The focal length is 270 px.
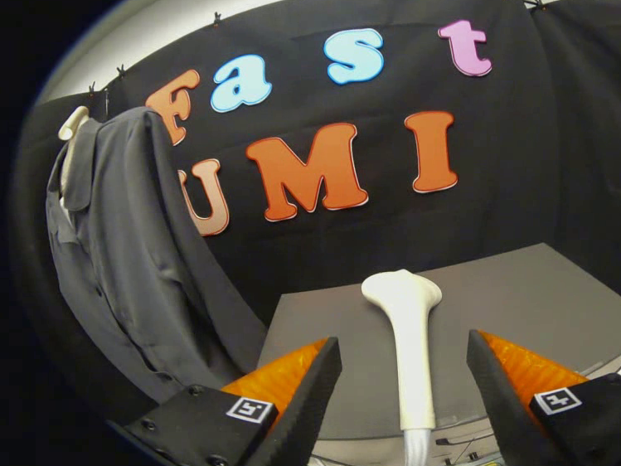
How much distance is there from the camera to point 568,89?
513mm

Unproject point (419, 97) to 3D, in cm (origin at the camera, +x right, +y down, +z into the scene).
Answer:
(34.6, -55.6, 77.1)

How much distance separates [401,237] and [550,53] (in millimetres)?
1158

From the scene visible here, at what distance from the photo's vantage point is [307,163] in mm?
866

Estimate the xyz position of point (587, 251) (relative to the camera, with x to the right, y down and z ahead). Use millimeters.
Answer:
(1169, 116, 683)

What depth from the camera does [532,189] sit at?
814 millimetres

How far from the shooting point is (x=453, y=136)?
2.671 ft

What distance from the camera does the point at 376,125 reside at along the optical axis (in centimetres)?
81.9

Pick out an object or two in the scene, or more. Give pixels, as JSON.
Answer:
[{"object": "grey table", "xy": [552, 295]}, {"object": "dark grey shirt", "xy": [128, 261]}, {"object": "cream-coloured hanger", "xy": [72, 125]}, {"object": "yellow-black strip", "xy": [491, 464]}, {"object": "white garment steamer", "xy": [414, 351]}]

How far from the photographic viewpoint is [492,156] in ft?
2.664

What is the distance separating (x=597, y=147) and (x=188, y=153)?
155.7 centimetres

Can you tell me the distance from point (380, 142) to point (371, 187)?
0.608ft

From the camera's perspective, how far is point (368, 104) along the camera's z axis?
2.603ft

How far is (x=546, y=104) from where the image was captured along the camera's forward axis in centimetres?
63.3

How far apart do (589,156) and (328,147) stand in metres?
1.029
